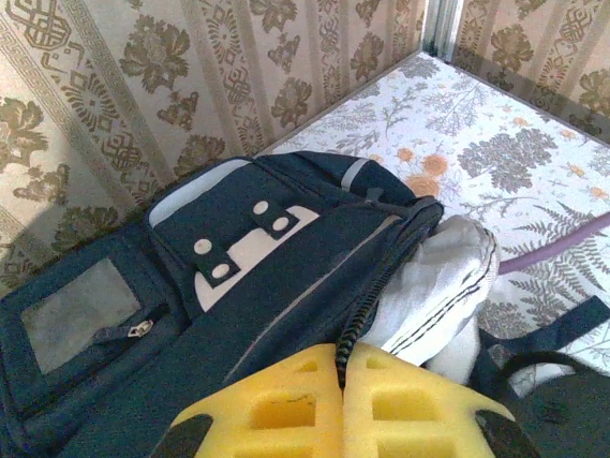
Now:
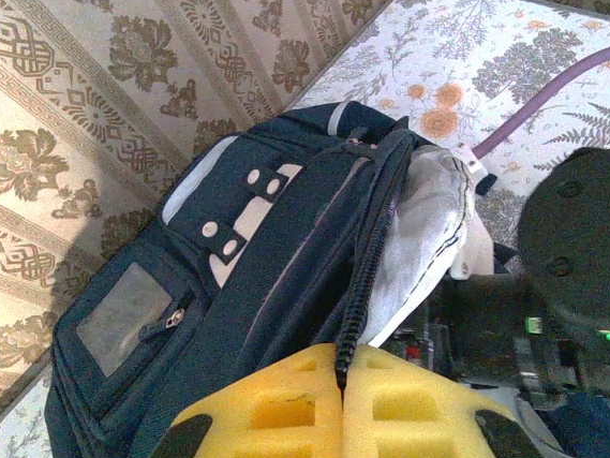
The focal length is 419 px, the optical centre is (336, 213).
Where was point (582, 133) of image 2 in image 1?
[548, 227]
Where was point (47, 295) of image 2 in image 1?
out of view
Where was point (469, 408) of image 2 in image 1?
on the gripper
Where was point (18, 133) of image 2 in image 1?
[6, 101]
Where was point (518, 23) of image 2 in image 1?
[505, 116]
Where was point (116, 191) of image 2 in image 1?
[88, 183]
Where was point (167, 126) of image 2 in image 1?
[160, 130]
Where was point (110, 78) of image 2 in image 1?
[118, 71]
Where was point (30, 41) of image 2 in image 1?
[50, 15]
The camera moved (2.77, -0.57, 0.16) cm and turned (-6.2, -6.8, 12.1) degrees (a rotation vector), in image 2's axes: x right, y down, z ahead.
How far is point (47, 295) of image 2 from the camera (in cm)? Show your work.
Same point in image 1: out of view, so can't triangulate
Estimated depth ~ 41.6 cm
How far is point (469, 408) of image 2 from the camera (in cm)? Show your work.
Same point in image 1: it moves with the camera, so can't triangulate
Estimated depth ~ 6.4 cm
